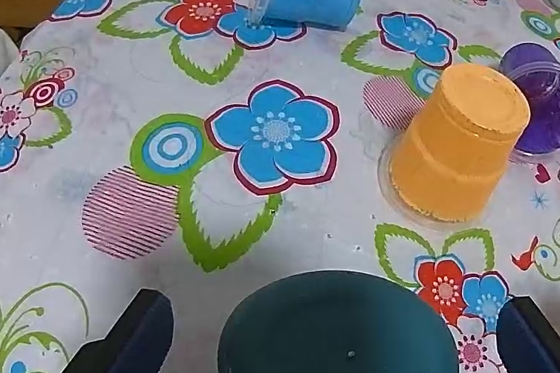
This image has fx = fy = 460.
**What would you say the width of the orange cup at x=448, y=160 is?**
around 57mm

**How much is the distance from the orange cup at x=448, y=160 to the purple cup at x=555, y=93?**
around 143mm

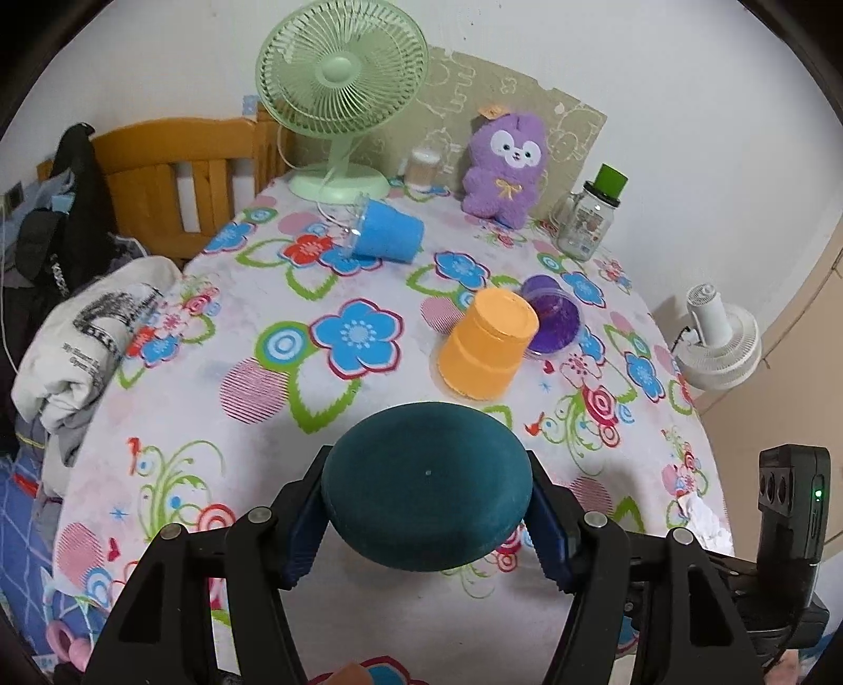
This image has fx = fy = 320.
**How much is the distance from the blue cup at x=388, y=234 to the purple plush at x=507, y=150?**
around 303mm

